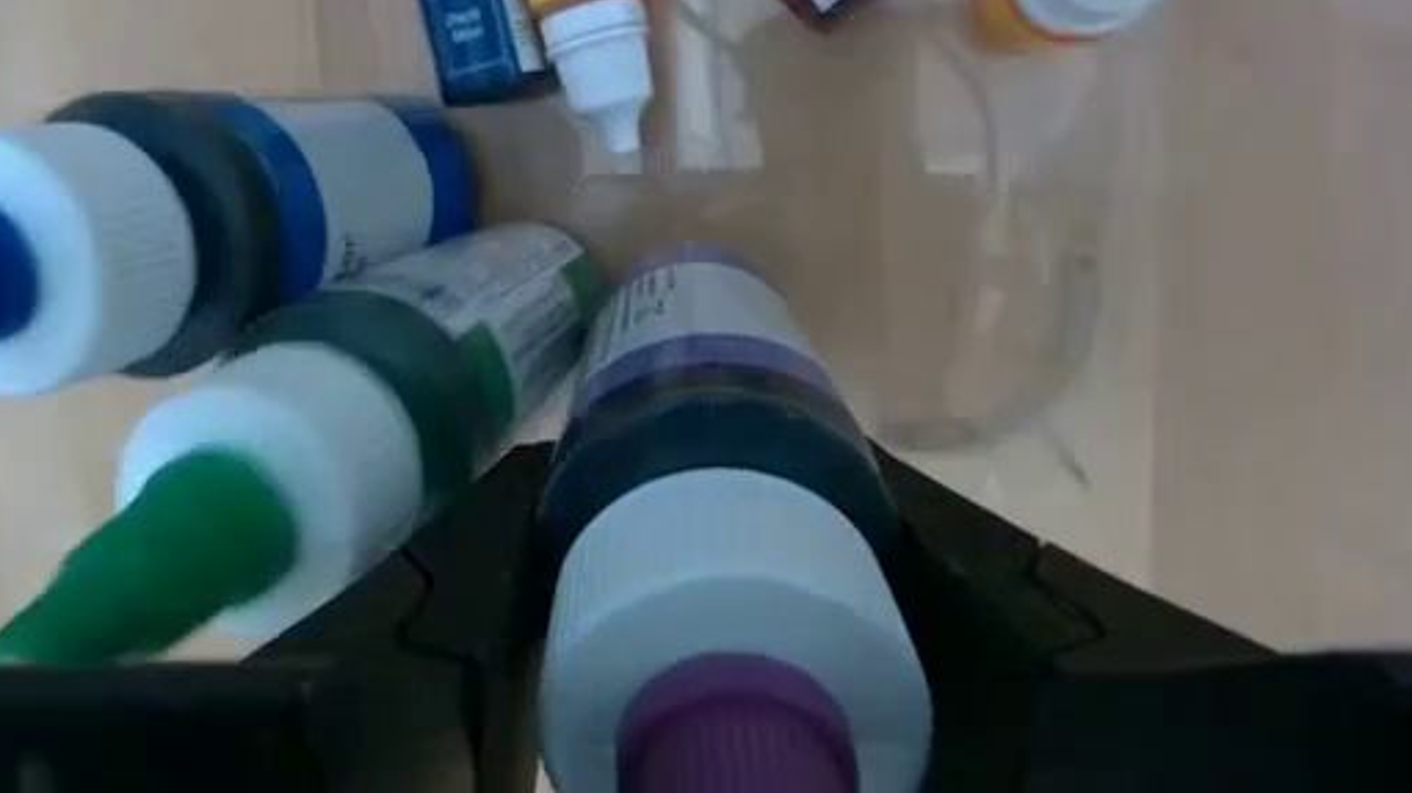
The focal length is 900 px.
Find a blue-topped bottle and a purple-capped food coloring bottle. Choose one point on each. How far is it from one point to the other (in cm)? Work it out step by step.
Blue-topped bottle: pixel (145, 252), depth ~ 9.1 cm
Purple-capped food coloring bottle: pixel (725, 523), depth ~ 6.8 cm
Offset in the image plane ~ 6.0 cm
Depth offset = 9.1 - 6.8 = 2.3 cm
Distance = sqrt(offset in the image plane**2 + depth offset**2) = sqrt(6.0**2 + 2.3**2) = 6.4 cm
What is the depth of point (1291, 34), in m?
0.136
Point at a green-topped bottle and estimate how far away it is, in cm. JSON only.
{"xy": [327, 440], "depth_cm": 8.9}
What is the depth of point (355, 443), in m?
0.091
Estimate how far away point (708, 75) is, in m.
0.156
